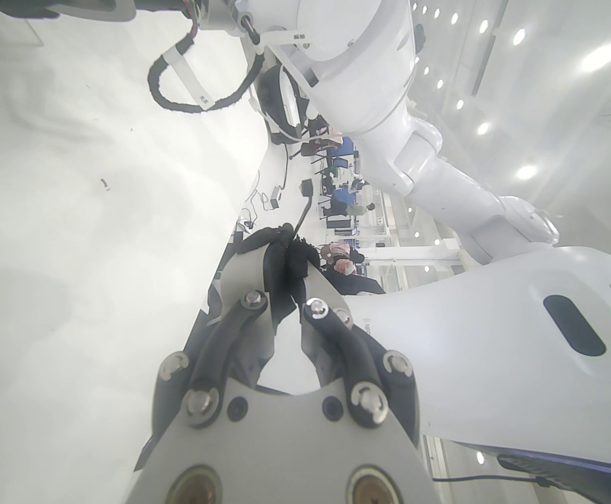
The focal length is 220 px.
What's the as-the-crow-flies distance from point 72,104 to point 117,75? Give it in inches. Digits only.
2.8
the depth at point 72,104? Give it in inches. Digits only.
7.3
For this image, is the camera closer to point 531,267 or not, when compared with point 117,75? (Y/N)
N
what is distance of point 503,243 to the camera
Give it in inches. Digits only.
16.4
